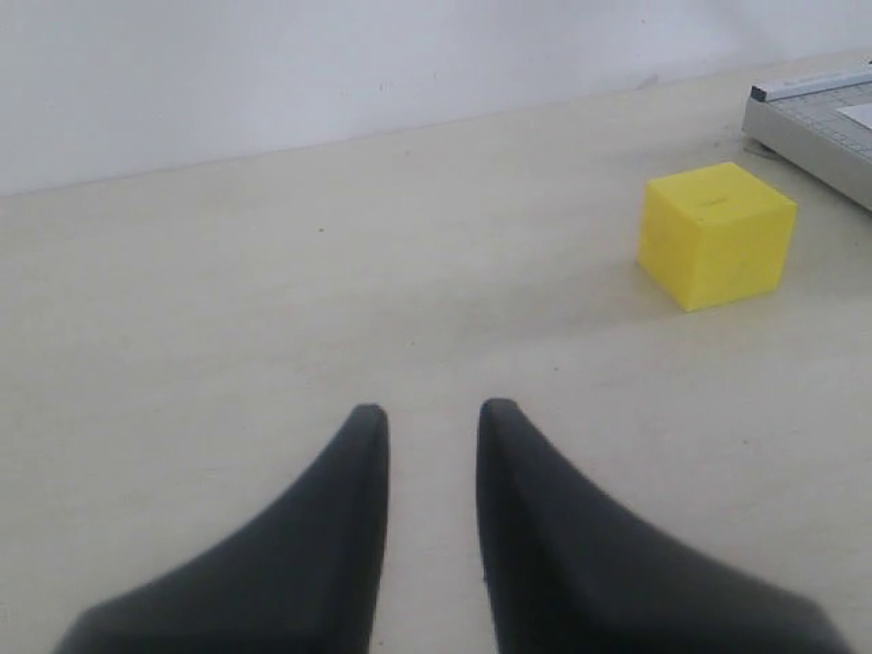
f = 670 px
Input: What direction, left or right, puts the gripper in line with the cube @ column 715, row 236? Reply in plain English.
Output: Relative to my fingers, the cube @ column 715, row 236 is on my right.
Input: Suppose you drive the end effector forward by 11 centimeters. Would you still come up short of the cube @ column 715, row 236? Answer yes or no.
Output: yes
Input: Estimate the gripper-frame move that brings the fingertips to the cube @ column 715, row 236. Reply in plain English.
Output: The TCP reaches the cube @ column 715, row 236 after a tool-frame translation of 15.6 centimeters to the right, 2.9 centimeters down and 26.5 centimeters forward.
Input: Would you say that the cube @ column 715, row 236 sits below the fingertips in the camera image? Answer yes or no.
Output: No.
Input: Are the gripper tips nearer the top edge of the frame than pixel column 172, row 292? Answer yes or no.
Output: No.
